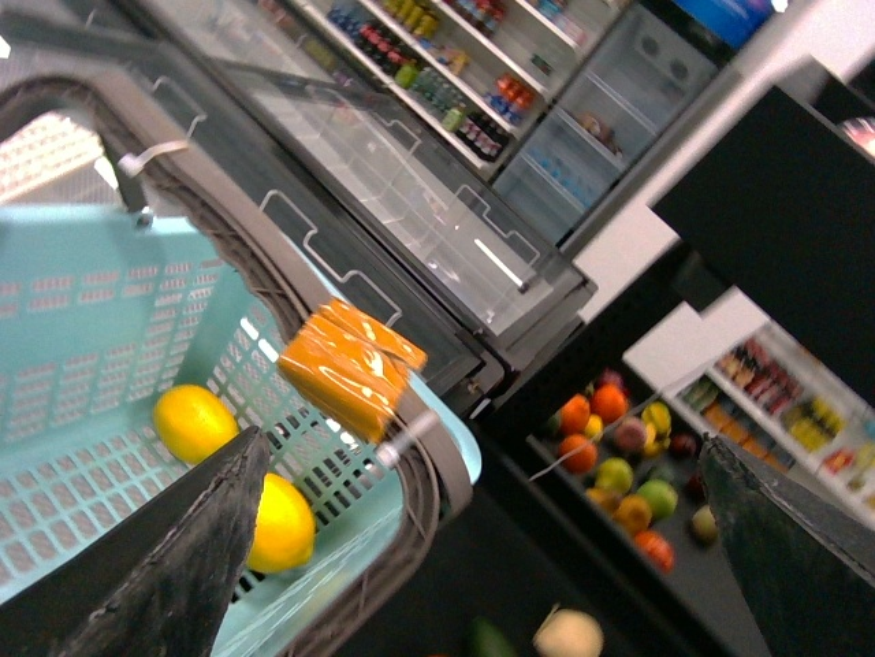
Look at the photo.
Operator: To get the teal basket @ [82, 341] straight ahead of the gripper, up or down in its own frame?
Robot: down
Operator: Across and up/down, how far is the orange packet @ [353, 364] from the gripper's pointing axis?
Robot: left 1.6 inches, down 1.7 inches
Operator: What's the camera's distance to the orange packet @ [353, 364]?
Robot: 8.0 inches
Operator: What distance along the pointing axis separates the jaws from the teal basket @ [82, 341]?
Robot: 9.9 inches
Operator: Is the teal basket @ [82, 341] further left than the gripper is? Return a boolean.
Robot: true
